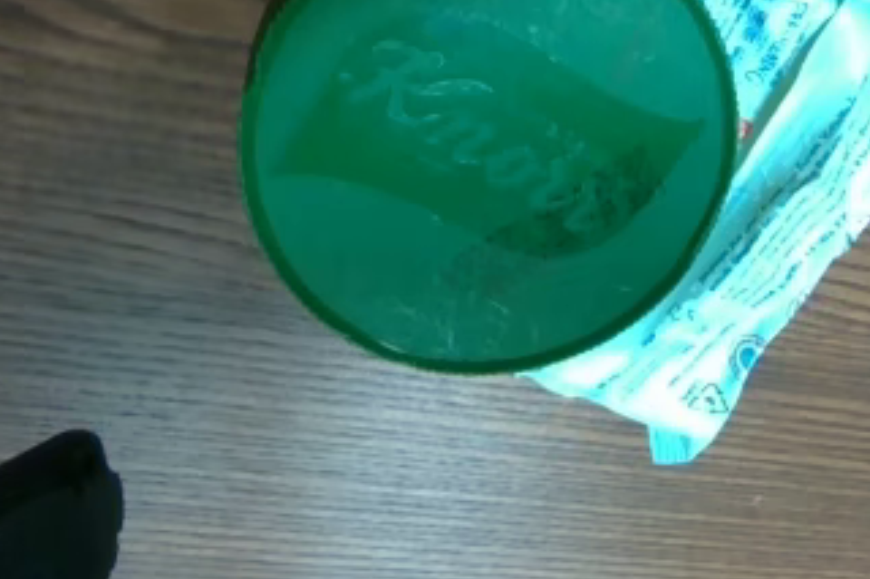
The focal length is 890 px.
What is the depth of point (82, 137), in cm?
18.5
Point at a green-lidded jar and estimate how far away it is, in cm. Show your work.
Position in the image: (488, 118)
Endpoints: (264, 21), (702, 240)
Apparent size = √((702 - 264)² + (240 - 21)²) = 490 px
True size ≈ 6.5 cm
Depth = focal length × true size / apparent size = 890 × 6.5 / 490 = 11.8 cm
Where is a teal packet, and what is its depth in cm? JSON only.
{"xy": [846, 66], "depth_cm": 17.6}
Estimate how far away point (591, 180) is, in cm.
11.9
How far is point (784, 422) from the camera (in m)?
0.250
